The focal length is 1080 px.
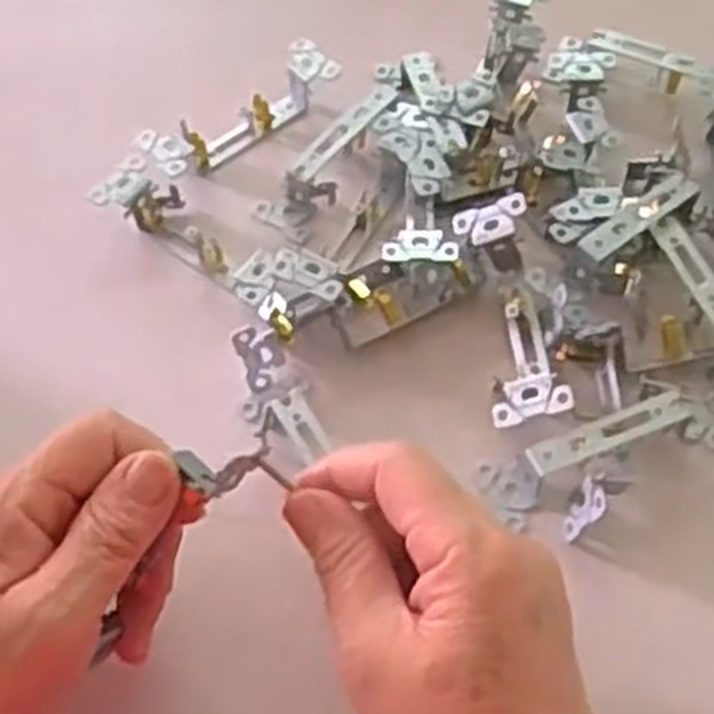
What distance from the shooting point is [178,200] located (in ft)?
1.741

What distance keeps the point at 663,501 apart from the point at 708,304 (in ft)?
0.291

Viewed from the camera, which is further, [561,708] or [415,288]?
[415,288]

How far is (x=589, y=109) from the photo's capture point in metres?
0.524

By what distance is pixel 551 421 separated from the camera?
45.5 cm

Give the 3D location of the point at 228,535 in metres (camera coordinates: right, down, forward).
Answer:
(-0.053, 0.073, 0.443)

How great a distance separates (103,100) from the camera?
58.0 cm

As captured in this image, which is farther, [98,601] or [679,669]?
[679,669]

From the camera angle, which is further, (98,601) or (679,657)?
(679,657)

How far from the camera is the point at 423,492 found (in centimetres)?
34.2

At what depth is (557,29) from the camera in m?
0.602

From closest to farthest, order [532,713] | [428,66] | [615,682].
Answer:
[532,713], [615,682], [428,66]

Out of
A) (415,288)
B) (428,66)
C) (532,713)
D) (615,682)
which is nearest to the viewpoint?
(532,713)

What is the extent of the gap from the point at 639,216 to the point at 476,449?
13.0 centimetres

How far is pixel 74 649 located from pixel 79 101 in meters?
0.338

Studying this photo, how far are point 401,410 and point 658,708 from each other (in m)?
0.159

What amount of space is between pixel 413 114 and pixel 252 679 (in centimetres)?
27.7

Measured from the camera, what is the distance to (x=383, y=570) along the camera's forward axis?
1.136 feet

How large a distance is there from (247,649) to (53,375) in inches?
6.36

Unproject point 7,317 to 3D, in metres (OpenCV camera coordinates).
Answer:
(-0.167, -0.019, 0.514)

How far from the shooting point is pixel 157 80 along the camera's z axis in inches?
23.06

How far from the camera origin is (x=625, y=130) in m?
0.562

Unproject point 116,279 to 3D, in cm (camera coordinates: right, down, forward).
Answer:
(-11.6, -3.7, 52.0)
